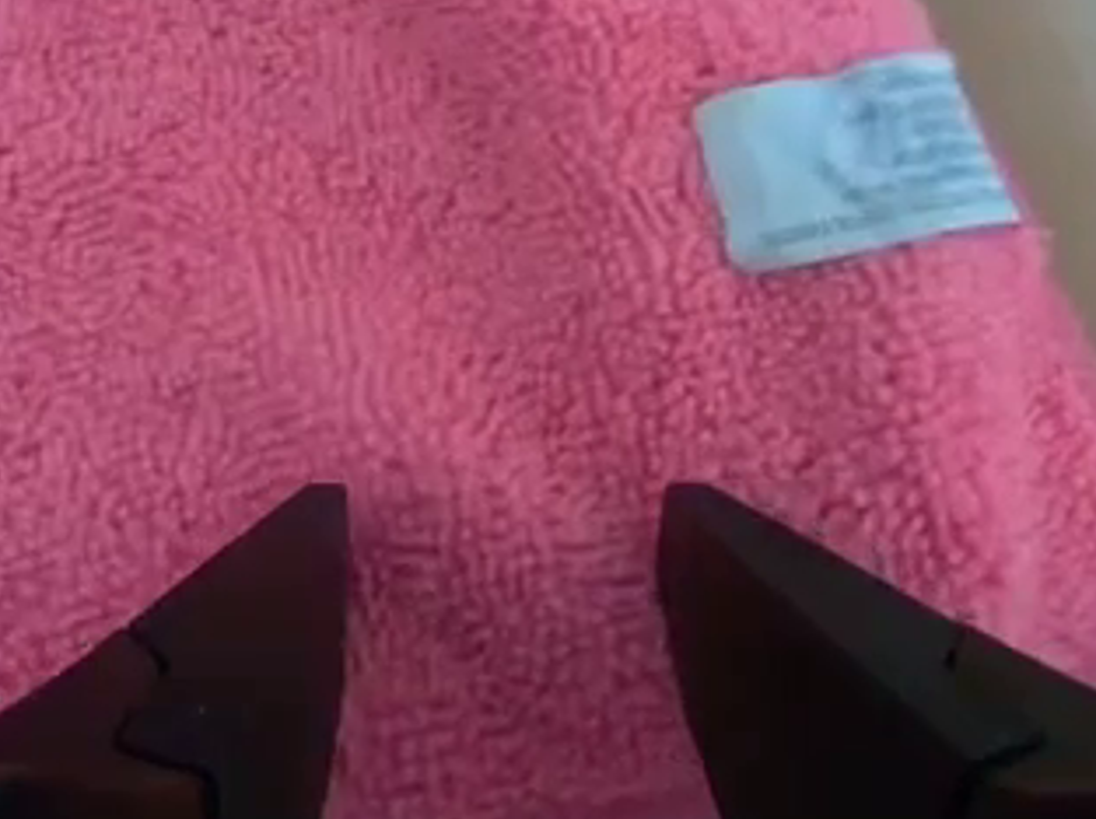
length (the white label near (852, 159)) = 3 cm.
